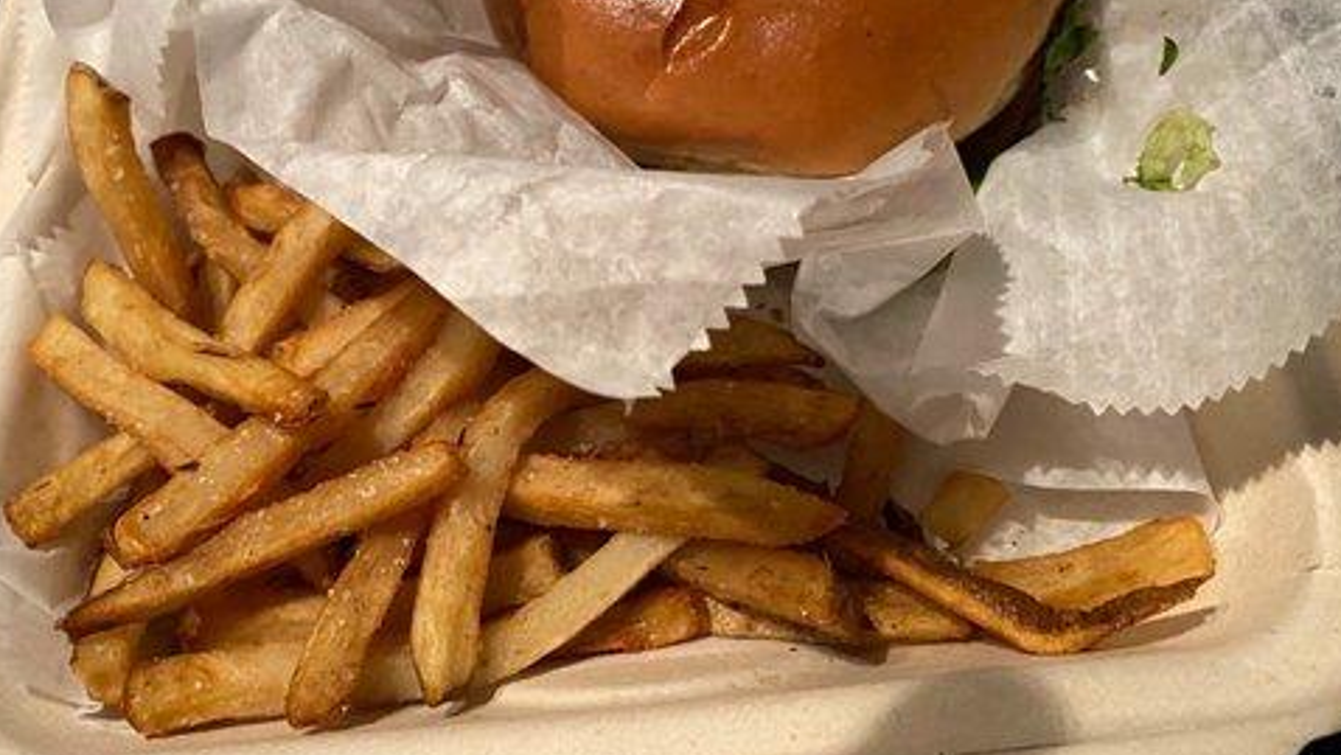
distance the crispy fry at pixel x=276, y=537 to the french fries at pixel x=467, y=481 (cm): 3
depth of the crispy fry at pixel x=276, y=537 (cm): 34
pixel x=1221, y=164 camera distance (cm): 37
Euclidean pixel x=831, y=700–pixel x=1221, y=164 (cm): 12
